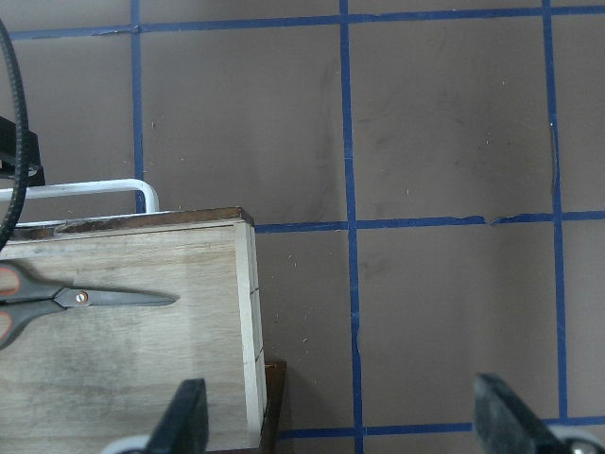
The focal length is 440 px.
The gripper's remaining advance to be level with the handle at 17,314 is 5.8 inches.
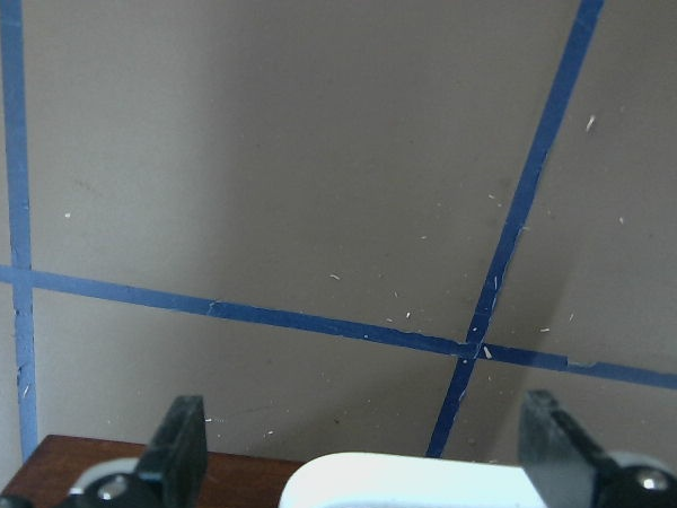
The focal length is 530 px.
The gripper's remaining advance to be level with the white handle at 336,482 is 0.9 inches.
